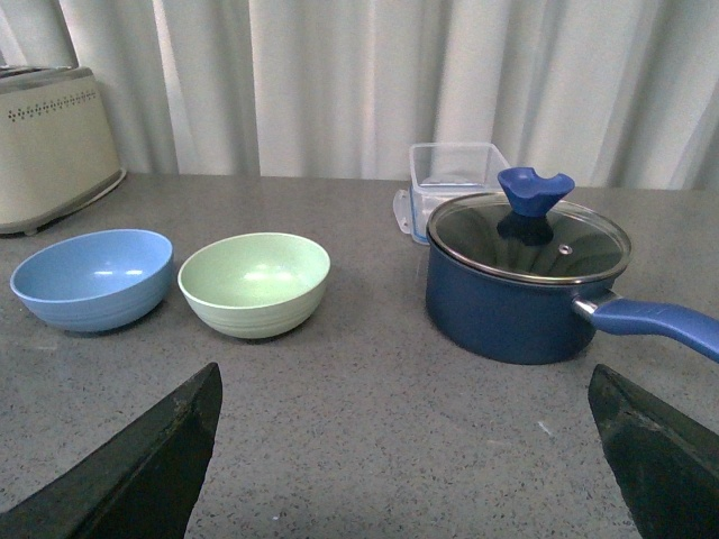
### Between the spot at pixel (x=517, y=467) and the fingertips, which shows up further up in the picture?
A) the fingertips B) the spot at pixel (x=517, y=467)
A

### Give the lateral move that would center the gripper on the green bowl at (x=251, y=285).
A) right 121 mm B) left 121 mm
B

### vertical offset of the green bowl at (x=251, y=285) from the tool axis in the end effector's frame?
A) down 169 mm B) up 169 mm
A

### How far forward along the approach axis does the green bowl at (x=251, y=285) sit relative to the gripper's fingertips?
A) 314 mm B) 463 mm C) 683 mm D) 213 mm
A

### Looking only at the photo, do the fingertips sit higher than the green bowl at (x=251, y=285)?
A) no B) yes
A

